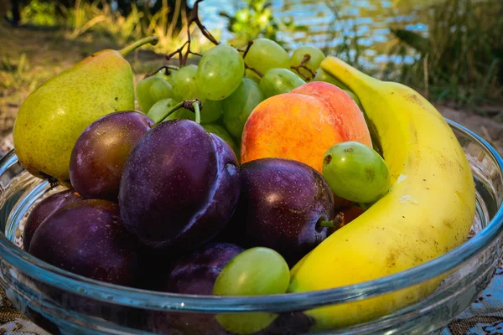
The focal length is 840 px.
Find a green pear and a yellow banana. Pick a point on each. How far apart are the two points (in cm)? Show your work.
Green pear: pixel (72, 110), depth ≈ 47.8 cm
Yellow banana: pixel (402, 210), depth ≈ 41.0 cm
Offset in the image plane ≈ 18.3 cm
Depth offset = 47.8 − 41.0 = 6.8 cm
Distance = √(offset in the image plane² + depth offset²) = √(18.3² + 6.8²) = 19.5 cm
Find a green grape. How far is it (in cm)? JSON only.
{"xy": [355, 172], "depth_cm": 40.3}
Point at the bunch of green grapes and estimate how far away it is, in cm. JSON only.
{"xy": [232, 84], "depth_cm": 49.0}
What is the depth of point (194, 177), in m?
0.36
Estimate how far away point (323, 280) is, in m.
0.38
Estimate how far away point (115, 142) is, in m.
0.41
